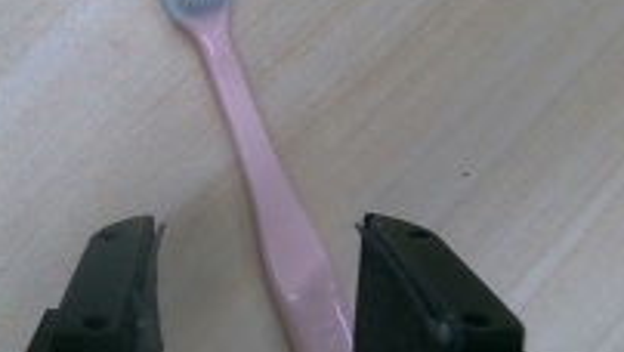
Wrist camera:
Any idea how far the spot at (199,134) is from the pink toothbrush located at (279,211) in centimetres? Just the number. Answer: 2.2
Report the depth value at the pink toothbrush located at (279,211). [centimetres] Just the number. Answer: 13.3
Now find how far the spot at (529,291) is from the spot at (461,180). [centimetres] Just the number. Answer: 2.8
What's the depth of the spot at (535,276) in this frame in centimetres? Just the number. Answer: 15.1
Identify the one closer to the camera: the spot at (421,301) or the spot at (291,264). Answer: spot at (421,301)
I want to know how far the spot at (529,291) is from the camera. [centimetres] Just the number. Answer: 15.0
